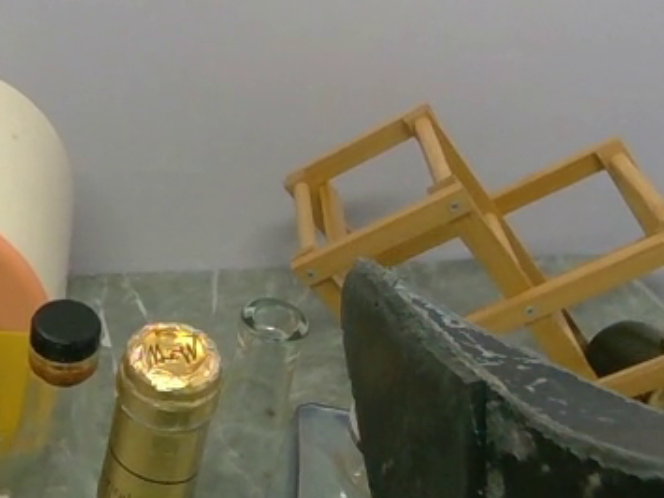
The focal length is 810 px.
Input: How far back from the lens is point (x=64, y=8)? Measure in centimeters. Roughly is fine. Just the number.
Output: 58
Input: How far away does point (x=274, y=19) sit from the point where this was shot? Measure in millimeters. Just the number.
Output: 655
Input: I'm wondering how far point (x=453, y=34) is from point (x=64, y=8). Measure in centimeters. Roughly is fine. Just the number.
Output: 35
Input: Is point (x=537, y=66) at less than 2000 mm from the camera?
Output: yes
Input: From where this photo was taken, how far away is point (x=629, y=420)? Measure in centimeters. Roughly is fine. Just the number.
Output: 9
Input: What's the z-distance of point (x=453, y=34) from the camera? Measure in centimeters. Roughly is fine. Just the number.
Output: 74
